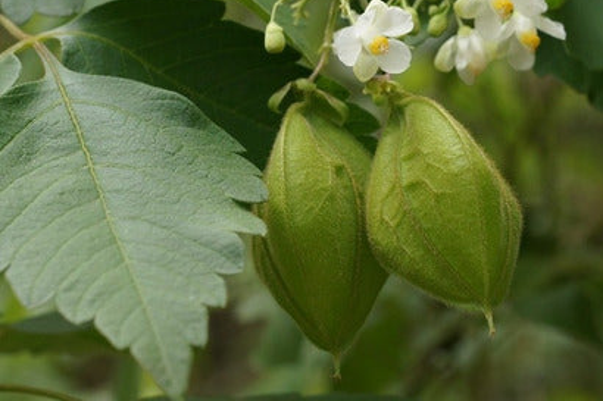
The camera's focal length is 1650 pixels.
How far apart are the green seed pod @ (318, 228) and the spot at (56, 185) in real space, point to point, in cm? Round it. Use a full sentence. Measured in 3D, the distance from the green seed pod @ (318, 228) to the spot at (56, 185) is 5 cm.
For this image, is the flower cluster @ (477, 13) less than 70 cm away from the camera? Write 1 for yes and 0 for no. 1
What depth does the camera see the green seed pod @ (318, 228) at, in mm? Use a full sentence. Seen from the camera, the green seed pod @ (318, 228) lies at a depth of 325 mm.
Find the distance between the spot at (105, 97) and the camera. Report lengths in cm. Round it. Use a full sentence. From the lens, the spot at (105, 97) is about 34 cm away.
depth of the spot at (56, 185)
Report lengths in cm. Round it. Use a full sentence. From the viewpoint of this photo, the spot at (56, 185) is 32 cm away.
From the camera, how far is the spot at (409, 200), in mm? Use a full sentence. The distance from the camera to the spot at (409, 200) is 326 mm.
